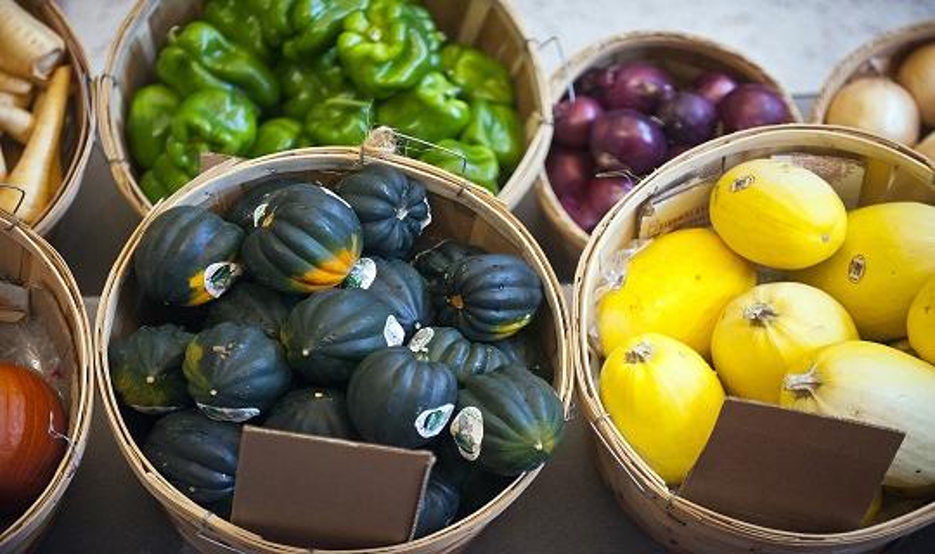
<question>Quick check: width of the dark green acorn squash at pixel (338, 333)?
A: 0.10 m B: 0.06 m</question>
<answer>A</answer>
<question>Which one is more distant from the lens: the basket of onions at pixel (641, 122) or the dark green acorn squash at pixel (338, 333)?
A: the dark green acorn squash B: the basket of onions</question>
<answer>B</answer>
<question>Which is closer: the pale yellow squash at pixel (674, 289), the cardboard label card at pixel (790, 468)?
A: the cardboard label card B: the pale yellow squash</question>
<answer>A</answer>
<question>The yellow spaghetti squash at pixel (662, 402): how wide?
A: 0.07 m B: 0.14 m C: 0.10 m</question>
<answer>B</answer>
